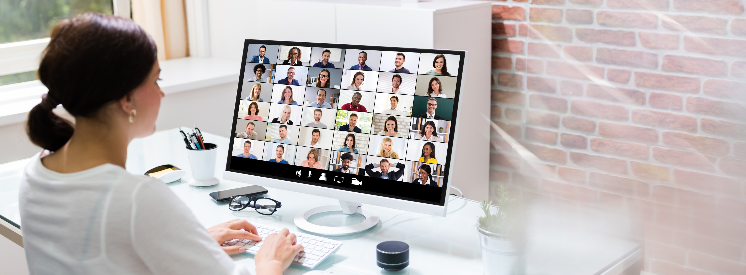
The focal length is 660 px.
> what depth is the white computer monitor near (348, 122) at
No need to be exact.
150 cm.
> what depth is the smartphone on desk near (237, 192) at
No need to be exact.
172 cm.
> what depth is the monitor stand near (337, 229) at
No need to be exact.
149 cm.
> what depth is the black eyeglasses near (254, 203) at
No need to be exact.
162 cm.
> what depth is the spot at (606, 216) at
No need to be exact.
97 cm.
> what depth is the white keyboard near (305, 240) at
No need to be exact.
143 cm.
